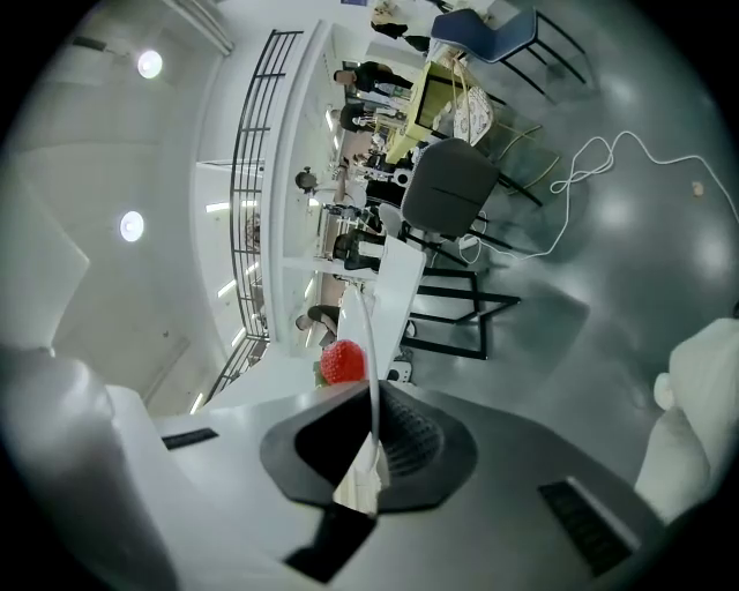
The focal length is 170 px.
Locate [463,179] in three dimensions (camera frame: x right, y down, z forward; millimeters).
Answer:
(389, -496, 618)

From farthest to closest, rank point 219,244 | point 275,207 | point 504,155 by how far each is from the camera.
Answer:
point 219,244 → point 275,207 → point 504,155

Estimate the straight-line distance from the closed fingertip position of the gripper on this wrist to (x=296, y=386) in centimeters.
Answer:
256.1

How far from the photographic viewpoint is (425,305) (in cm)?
215.8

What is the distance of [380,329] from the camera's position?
3.512 feet

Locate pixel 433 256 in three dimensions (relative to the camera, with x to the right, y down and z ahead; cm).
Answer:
(77.0, -48.6, 211.8)

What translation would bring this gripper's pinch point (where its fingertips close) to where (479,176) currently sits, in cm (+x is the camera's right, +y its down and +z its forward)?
(47.8, -57.9, 50.3)

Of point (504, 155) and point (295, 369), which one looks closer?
point (504, 155)

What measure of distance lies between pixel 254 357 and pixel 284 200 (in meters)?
4.410

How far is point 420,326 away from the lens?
220.6 cm

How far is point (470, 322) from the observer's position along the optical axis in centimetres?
132.1

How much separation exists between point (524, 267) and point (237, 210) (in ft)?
16.678

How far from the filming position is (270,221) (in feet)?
10.502

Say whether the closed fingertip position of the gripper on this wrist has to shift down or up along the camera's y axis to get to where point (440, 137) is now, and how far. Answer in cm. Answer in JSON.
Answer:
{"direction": "up", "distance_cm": 131.9}

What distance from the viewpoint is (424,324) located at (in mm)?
2120

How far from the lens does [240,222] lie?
3.383 meters

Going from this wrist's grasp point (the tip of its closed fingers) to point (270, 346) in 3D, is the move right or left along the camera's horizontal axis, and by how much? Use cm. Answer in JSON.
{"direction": "left", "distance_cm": 307.8}

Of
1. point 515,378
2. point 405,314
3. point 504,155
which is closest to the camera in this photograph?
point 405,314

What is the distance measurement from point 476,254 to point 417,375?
155.8cm

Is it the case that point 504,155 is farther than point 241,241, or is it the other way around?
point 241,241

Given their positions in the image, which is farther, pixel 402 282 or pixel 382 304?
pixel 382 304

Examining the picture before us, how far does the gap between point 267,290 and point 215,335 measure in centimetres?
335.1

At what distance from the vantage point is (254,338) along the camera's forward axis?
15.758 ft

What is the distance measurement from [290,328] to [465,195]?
17.978ft

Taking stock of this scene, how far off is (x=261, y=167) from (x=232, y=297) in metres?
5.767

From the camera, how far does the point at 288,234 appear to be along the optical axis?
3.790 metres

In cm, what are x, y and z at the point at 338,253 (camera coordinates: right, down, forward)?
(-38.2, -47.1, 191.6)
